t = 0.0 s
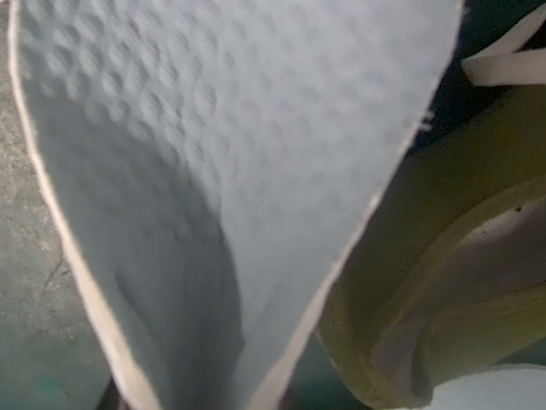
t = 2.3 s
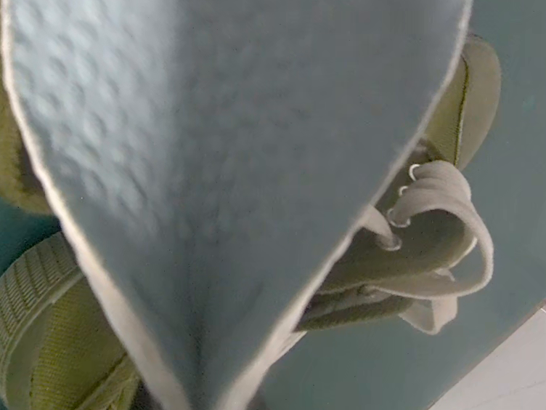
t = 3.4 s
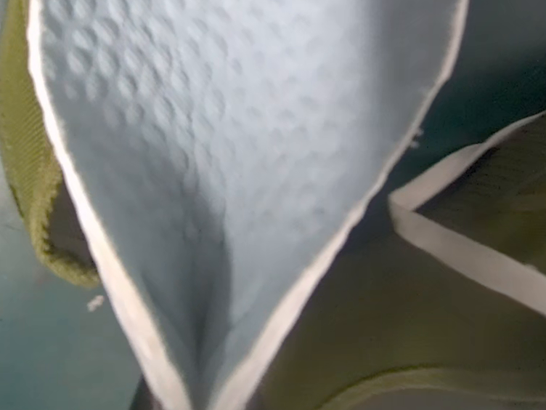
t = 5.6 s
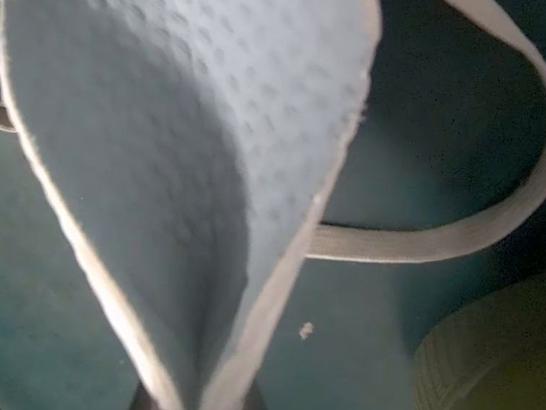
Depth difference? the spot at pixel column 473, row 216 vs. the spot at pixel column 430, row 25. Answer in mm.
~28 mm

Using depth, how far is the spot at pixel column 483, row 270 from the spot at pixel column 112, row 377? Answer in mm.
~161 mm

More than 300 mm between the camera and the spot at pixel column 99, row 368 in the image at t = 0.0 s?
No

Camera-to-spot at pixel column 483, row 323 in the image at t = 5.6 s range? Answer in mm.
~190 mm

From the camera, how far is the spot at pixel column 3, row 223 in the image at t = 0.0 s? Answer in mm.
~207 mm

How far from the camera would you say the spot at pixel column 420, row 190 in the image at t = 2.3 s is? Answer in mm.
~196 mm

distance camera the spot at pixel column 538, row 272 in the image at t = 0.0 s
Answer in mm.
~202 mm

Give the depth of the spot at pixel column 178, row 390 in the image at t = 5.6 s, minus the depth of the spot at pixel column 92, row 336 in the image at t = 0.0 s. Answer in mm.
-149 mm

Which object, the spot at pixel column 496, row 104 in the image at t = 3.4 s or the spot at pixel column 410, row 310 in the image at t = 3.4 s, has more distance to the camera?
The spot at pixel column 496, row 104 in the image at t = 3.4 s

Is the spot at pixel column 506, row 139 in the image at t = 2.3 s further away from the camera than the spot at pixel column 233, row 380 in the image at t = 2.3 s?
Yes

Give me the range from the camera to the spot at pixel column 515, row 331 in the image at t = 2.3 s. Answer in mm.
~702 mm

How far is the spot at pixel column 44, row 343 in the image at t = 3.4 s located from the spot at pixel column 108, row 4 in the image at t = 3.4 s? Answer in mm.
~157 mm

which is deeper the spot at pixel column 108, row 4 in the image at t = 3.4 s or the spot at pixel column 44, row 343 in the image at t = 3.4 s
The spot at pixel column 44, row 343 in the image at t = 3.4 s

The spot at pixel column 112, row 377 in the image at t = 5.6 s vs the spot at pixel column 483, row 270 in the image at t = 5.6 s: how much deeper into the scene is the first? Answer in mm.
~38 mm

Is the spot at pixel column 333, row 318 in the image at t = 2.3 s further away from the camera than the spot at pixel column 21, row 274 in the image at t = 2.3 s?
Yes

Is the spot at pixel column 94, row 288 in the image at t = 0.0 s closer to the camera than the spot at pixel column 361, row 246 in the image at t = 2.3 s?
Yes

